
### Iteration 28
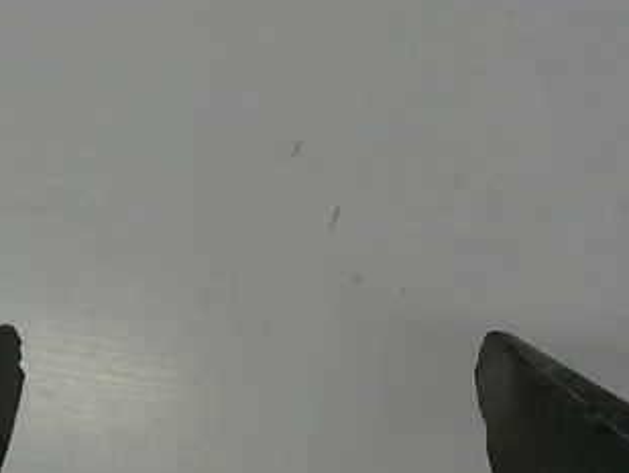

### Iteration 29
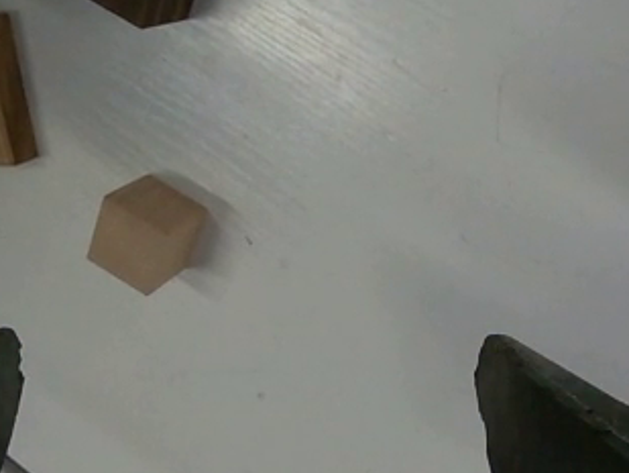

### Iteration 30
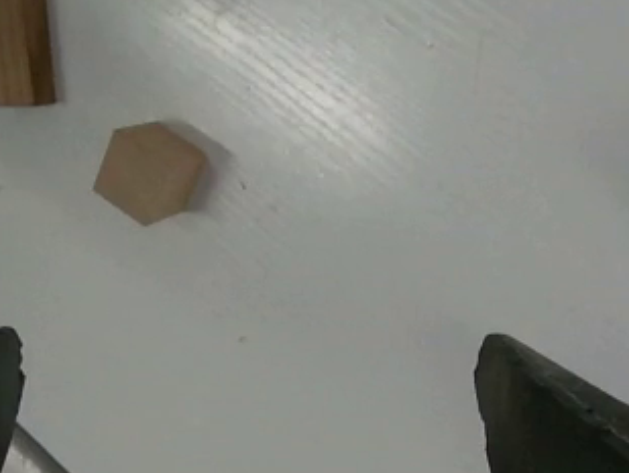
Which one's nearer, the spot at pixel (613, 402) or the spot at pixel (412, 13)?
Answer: spot at pixel (613, 402)
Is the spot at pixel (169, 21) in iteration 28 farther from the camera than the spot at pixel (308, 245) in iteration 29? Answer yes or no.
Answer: yes
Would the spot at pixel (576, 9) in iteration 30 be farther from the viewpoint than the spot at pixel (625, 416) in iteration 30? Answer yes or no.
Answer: yes
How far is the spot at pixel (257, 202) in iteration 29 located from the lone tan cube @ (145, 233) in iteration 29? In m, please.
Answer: 0.043
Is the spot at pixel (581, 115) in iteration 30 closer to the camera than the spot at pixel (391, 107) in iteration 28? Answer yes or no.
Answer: yes
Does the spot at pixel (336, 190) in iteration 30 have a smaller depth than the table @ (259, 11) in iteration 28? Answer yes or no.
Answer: yes
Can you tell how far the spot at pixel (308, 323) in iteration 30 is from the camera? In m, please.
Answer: 0.336
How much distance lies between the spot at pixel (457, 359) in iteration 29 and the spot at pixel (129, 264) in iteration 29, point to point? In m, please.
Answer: 0.126
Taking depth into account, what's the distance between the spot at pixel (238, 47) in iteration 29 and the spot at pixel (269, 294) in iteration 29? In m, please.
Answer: 0.095
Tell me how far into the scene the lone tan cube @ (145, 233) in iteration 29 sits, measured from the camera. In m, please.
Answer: 0.289
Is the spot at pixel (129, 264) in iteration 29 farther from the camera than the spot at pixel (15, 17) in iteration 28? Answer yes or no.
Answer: no
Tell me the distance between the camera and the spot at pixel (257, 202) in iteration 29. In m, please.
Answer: 0.301
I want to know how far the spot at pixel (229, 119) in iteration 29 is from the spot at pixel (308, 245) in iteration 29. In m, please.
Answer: 0.055
